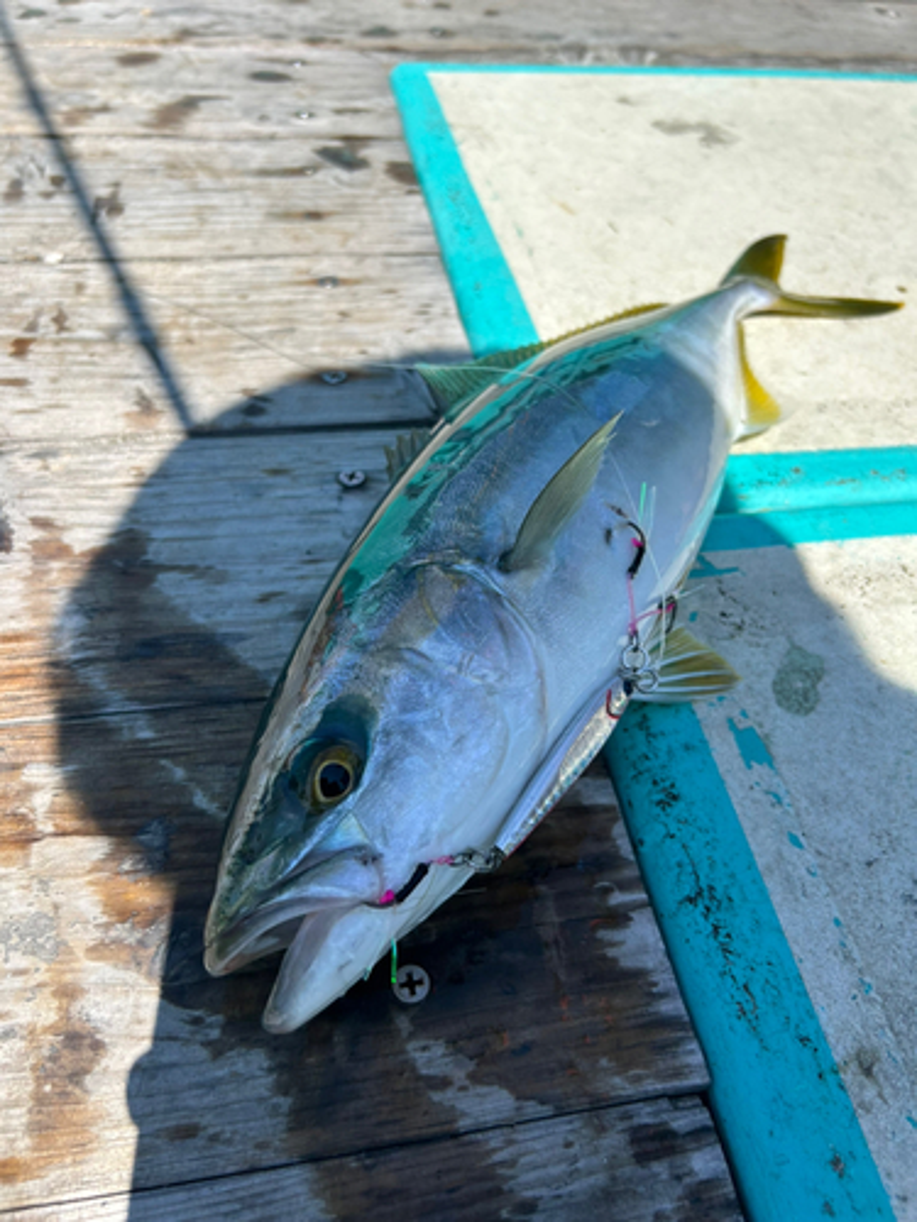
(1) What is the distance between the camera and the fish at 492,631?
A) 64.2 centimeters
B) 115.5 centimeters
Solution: A)
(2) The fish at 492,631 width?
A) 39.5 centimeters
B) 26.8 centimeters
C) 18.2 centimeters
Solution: C)
